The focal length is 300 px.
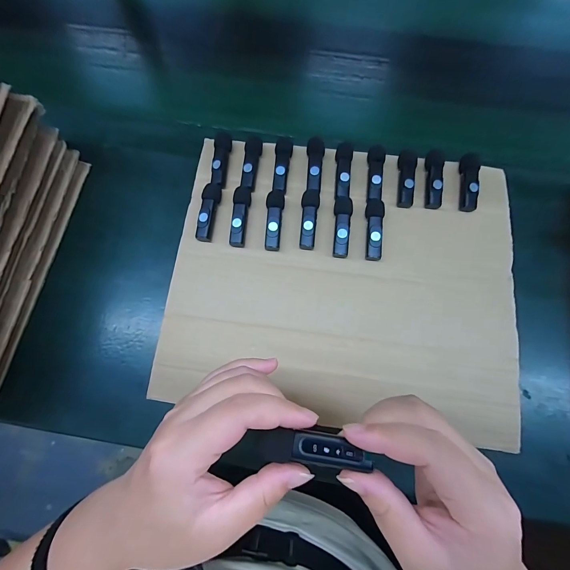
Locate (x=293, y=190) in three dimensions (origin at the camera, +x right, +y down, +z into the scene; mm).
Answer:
(10, -105, 331)

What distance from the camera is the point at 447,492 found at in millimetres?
143

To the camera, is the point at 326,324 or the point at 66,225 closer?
the point at 326,324

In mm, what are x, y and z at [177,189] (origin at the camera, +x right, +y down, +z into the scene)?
(-139, -123, 385)

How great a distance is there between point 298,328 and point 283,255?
78mm

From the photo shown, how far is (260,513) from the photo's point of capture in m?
0.15

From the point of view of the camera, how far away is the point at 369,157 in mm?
332

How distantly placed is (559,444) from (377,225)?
0.29 m

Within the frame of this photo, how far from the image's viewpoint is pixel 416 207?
0.33m

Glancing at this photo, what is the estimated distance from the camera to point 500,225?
318mm

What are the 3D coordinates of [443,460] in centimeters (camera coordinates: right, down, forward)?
(7.6, 8.5, 14.3)

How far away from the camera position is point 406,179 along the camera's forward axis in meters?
0.32

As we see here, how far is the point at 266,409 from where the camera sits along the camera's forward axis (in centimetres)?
15.4

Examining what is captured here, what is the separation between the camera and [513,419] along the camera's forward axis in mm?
274

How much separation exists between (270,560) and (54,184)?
0.47 metres

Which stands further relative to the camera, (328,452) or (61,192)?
(61,192)

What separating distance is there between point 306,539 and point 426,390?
20.3 centimetres

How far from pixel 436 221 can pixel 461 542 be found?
0.900ft

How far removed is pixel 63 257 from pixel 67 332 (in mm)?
97

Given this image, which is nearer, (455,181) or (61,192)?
(455,181)

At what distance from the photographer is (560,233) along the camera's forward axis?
1.209 feet

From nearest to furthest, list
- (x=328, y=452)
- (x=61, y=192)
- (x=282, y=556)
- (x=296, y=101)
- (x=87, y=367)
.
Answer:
(x=328, y=452) < (x=282, y=556) < (x=87, y=367) < (x=61, y=192) < (x=296, y=101)

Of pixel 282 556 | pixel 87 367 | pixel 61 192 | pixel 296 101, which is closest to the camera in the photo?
pixel 282 556
